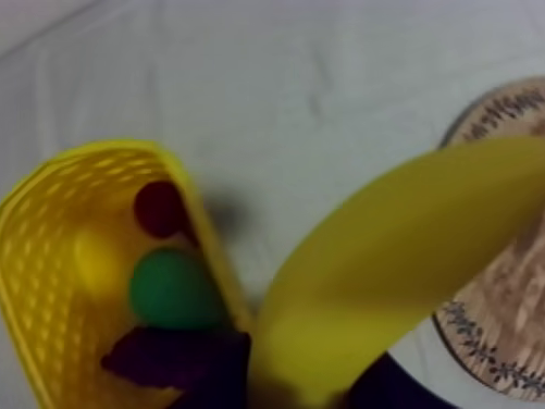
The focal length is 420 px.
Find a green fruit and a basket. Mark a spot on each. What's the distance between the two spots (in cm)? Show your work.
Green fruit: pixel (174, 296), depth ≈ 32.4 cm
Basket: pixel (67, 242), depth ≈ 34.5 cm
Difference across the image ≈ 11.7 cm
Depth difference = 34.5 - 32.4 = 2.1 cm
Straight-line distance = √(difference across the image² + depth difference²) = √(11.7² + 2.1²) = 11.9 cm
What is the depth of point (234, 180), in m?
0.376
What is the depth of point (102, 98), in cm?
39.3
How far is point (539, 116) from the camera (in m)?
0.337
